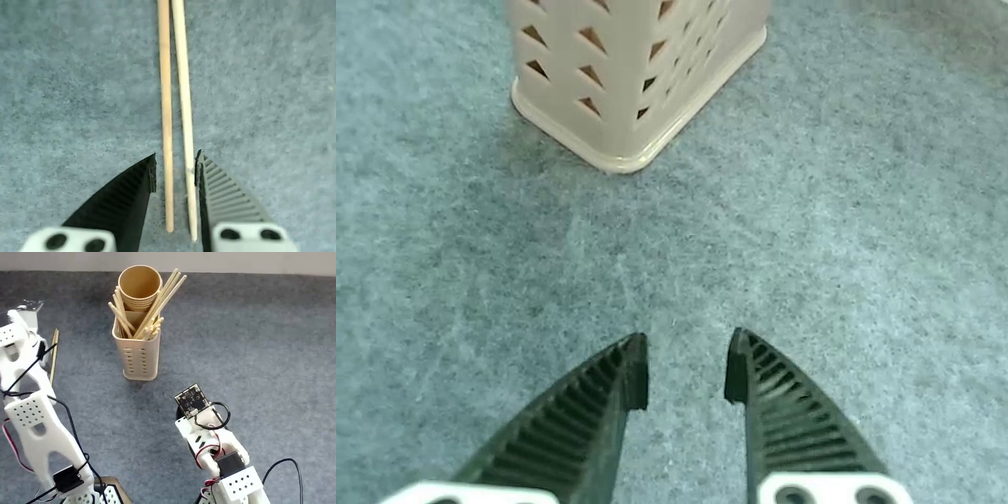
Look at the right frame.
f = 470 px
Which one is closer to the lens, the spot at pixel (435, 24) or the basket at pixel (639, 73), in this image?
the basket at pixel (639, 73)
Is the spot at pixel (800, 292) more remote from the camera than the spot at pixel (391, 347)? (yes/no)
yes
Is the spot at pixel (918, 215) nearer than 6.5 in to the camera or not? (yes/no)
no
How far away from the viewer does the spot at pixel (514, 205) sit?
roughly 7.5 in
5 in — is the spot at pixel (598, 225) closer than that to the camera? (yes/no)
no
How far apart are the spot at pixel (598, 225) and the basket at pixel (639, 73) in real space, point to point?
roughly 2.5 in
